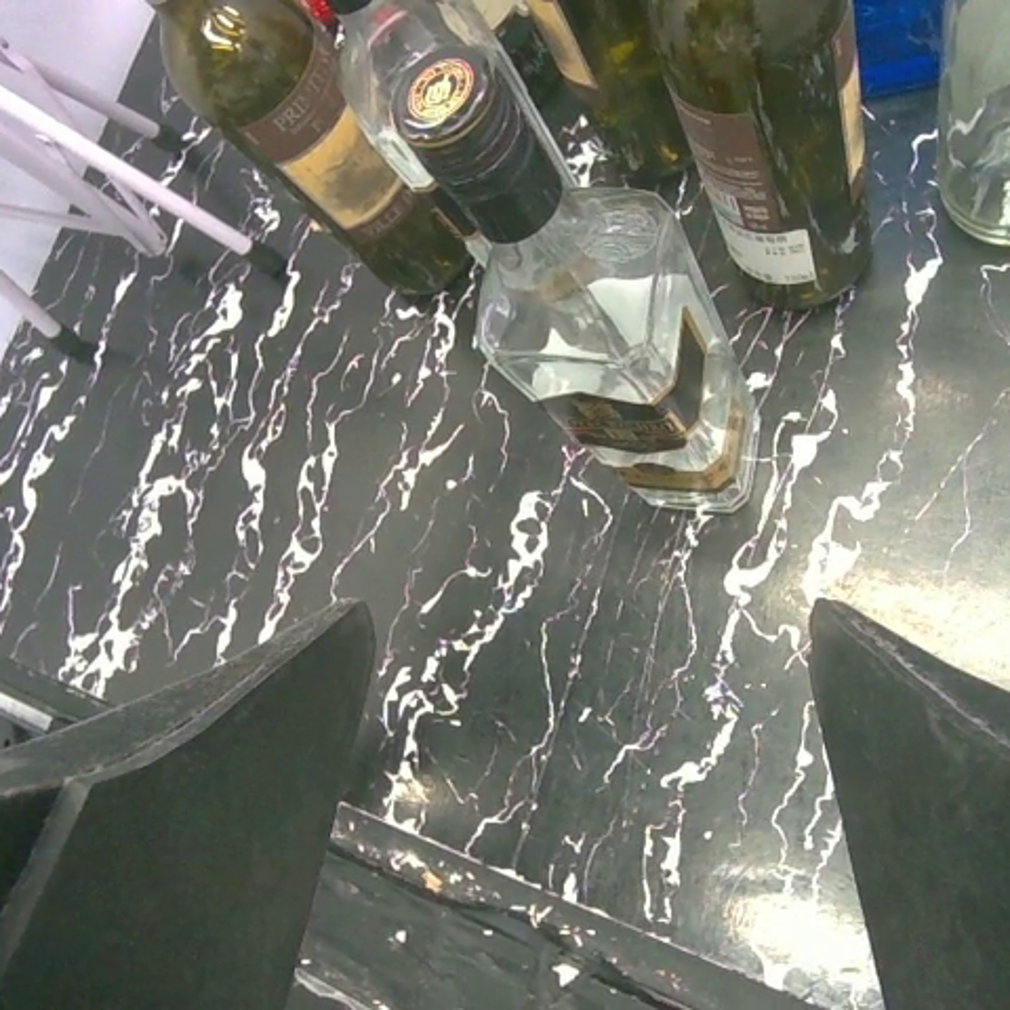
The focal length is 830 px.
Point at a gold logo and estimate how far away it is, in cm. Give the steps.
Pixel: (442, 85)
Opposite edges: (415, 116), (467, 64)
Apparent size = sqrt((467 - 415)^2 + (116 - 64)^2) = 74 px
Real size: about 1.8 cm
Depth = focal length * real size / apparent size = 830 * 1.8 / 74 = 20.2 cm
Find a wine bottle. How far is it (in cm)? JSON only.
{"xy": [251, 64], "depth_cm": 37.6}
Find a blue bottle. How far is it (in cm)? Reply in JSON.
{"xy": [897, 30], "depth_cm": 43.0}
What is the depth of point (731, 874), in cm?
39.1
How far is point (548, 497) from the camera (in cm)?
47.9
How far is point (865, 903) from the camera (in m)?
0.12
